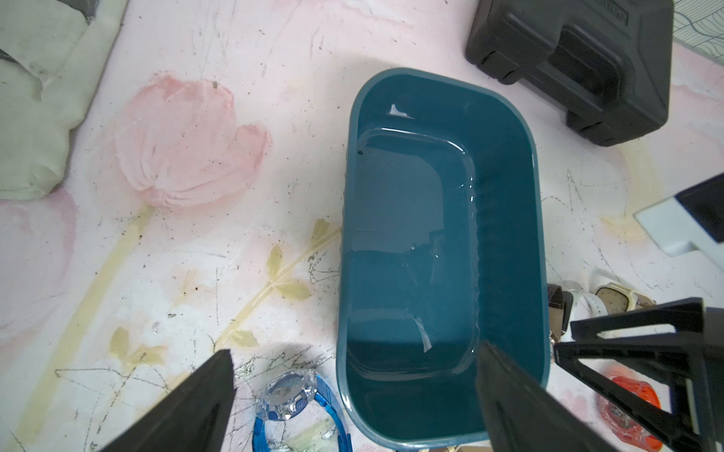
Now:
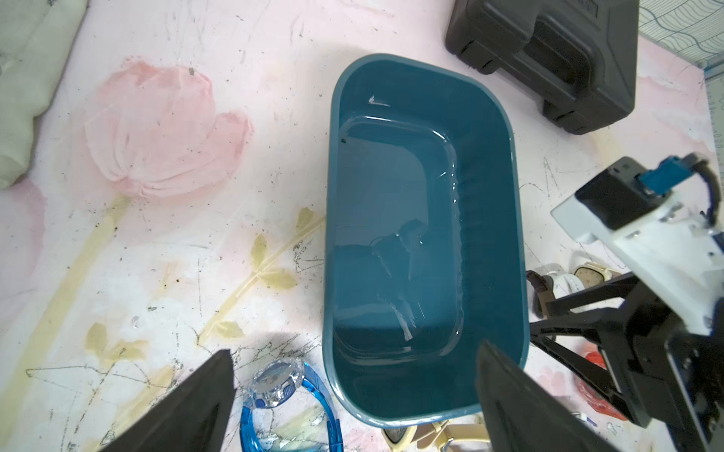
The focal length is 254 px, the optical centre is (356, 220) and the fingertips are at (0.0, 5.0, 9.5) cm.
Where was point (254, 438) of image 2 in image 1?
[266, 448]
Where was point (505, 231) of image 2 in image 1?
[525, 247]
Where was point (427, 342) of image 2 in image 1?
[440, 359]
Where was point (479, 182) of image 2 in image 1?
[498, 195]
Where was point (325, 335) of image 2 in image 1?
[338, 346]
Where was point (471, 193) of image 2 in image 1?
[490, 206]
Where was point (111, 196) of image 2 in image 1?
[137, 205]
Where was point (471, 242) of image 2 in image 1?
[489, 257]
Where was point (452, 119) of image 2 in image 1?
[471, 132]
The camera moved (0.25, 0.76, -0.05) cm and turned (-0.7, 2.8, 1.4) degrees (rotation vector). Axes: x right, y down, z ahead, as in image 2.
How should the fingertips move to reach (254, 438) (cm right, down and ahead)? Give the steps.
In image 1: (266, 448)
Lens distortion: small
Corrected for the turn = (266, 448) rotated by (0.7, -2.8, -1.4) degrees = (259, 449)
Disparity in y = 449 - 438 = 11 px
Pixels from centre = 449 - 220 = 229 px
Depth = (focal length × move down - pixels from centre × move ahead) / disparity = (254 × 0.76 - 229 × (-0.05)) / 11 = (193.04 - (-11.45)) / 11 = 204.49 / 11 = 18.6 cm
Right of the camera ≈ -7.4 cm
Down from the camera ≈ 15.0 cm
From the fingertips = (right, down, depth) - fingertips = (-7.4, 15.0, 18.6) - (0.0, 5.0, 9.5) = (-7.4, 10.0, 9.1) cm
Between the fingers? no
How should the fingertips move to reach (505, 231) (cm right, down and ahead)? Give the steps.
In image 1: (525, 247)
Lens distortion: small
Corrected for the turn = (525, 247) rotated by (0.7, -2.8, -1.4) degrees = (508, 239)
Disparity in y = 239 - 231 = 8 px, too small to triangulate
Depth by eye ≈ 22.4 cm
Right of the camera = (x - centre x) × depth / focal length = (505 - 356) × 22.4 / 254 = 13.1 cm
Down from the camera = (y - centre y) × depth / focal length = (231 - 220) × 22.4 / 254 = 1.0 cm
From the fingertips = (right, down, depth) - fingertips = (13.1, 1.0, 22.4) - (0.0, 5.0, 9.5) = (13.1, -4.0, 12.9) cm
Between the fingers? no
